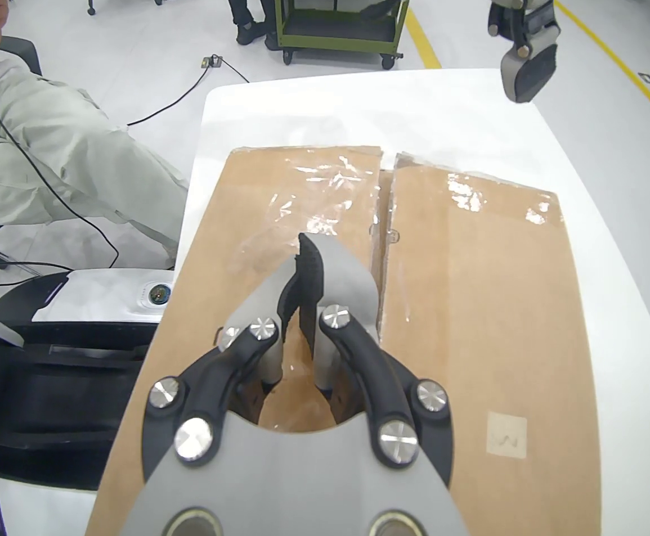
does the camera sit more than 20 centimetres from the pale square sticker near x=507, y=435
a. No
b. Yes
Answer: a. No
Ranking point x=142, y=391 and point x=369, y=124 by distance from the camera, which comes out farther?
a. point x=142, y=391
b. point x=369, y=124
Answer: b. point x=369, y=124
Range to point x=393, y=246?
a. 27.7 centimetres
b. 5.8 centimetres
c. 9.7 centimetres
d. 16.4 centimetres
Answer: d. 16.4 centimetres
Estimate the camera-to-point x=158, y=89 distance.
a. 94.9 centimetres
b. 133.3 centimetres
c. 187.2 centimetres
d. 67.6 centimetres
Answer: b. 133.3 centimetres
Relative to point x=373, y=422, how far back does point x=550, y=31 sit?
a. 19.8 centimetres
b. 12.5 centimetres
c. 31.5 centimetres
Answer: b. 12.5 centimetres
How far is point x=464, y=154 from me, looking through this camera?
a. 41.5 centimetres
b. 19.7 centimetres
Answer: a. 41.5 centimetres
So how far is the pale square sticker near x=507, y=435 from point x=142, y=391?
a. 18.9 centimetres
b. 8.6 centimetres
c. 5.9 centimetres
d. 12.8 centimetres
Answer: a. 18.9 centimetres
